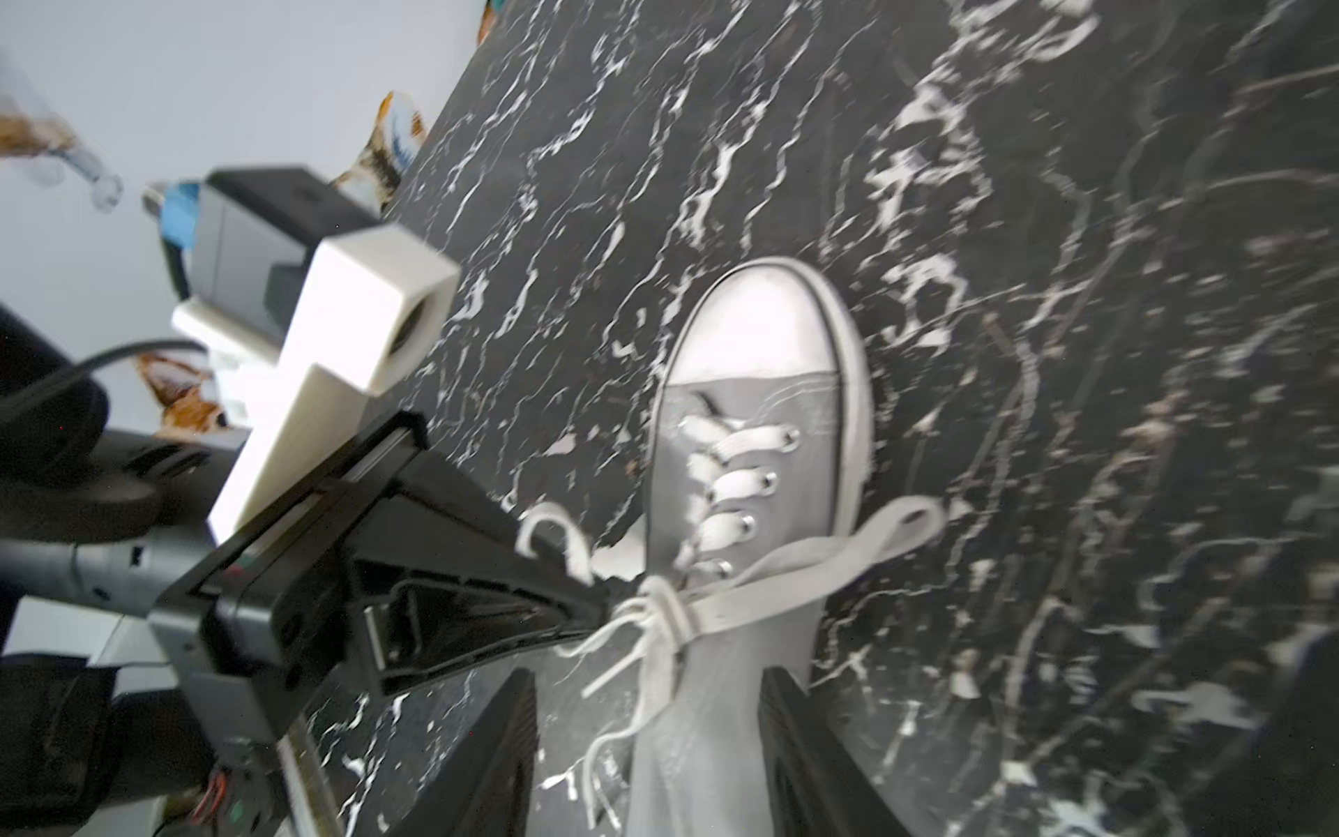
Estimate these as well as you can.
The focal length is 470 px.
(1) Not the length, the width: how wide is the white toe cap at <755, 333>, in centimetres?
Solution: 5.6 centimetres.
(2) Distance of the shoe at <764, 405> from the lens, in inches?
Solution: 6.6 inches.
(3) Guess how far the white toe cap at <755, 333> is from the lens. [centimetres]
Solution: 18.1 centimetres.
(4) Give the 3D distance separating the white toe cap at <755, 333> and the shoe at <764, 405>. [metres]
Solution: 0.030 metres.
